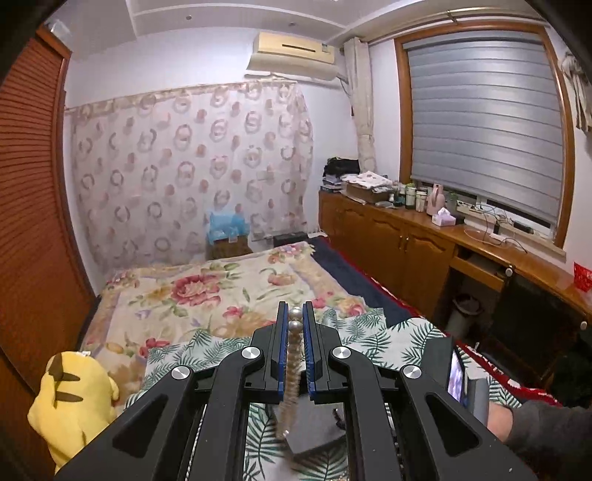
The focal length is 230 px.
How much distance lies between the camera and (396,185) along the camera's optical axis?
1.743m

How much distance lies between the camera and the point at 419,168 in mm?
1676

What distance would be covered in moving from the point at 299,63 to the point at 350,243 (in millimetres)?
1780

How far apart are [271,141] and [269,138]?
0.035 meters

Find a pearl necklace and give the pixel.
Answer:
[293, 333]

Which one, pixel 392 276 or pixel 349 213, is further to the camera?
pixel 349 213

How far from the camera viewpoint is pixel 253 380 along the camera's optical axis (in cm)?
6.6

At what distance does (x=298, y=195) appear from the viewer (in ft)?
7.223

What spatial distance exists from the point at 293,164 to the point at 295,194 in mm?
295

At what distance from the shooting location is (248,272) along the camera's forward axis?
1.261 meters

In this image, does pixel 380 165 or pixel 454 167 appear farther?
pixel 380 165

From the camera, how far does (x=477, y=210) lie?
48.89 inches

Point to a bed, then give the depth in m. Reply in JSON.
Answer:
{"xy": [207, 296], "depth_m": 1.051}

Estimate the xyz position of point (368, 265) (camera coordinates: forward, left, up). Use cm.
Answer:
(185.2, -61.7, -11.8)

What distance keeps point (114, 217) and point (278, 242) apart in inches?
62.82

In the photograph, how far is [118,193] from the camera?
4.794ft

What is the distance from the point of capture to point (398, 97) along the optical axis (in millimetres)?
1551

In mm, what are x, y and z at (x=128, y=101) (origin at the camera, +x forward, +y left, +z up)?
(1196, 1405, 1268)

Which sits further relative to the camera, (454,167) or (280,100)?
(280,100)

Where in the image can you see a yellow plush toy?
(74, 403)
